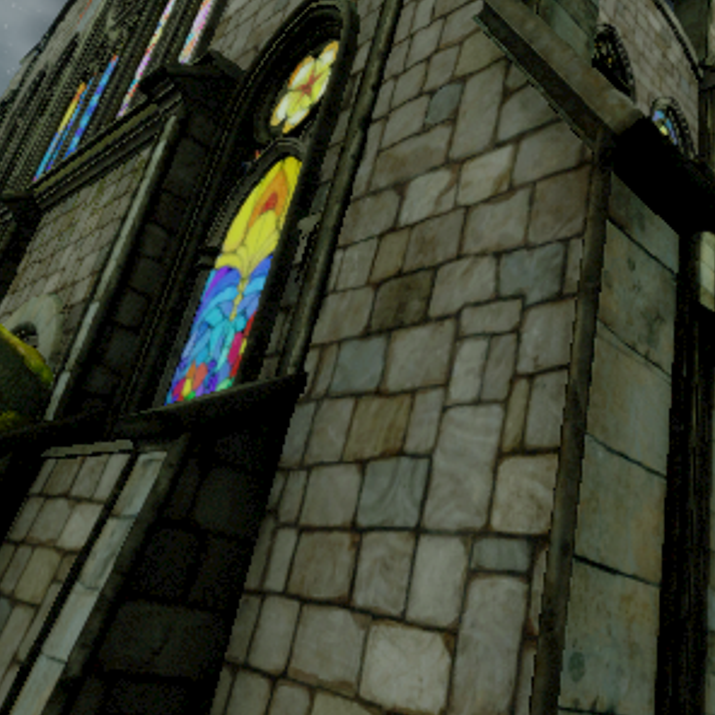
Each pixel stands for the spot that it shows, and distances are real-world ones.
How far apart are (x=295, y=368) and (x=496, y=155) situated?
6.87ft

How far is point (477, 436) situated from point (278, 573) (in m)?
1.69

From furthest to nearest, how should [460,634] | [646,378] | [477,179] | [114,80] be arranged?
[114,80]
[477,179]
[646,378]
[460,634]

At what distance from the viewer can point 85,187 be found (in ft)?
40.3

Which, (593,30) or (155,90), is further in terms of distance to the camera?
(155,90)

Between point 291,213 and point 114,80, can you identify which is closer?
point 291,213

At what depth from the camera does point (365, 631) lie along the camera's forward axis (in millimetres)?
4279

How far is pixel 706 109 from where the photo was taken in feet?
61.8

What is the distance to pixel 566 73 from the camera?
439cm

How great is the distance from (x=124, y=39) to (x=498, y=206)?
1483 centimetres

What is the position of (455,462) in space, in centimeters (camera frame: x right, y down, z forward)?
(55, 56, 423)

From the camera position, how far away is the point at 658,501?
13.0 ft

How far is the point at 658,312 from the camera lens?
4220 mm

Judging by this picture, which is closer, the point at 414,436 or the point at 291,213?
the point at 414,436

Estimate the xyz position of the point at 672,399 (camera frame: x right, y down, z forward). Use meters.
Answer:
(1.77, 0.23, 4.18)

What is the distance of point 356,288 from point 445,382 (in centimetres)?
138

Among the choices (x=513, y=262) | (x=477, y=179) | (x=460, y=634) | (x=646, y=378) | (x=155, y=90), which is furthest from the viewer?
(x=155, y=90)

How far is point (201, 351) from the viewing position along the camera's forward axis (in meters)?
8.48

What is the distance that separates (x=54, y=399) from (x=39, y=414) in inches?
7.9

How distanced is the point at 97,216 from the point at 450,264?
7.58 m

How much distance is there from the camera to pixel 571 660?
334 centimetres

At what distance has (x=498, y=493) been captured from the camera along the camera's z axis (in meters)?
3.91

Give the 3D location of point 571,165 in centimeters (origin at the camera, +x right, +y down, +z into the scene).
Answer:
(128, -114, 439)
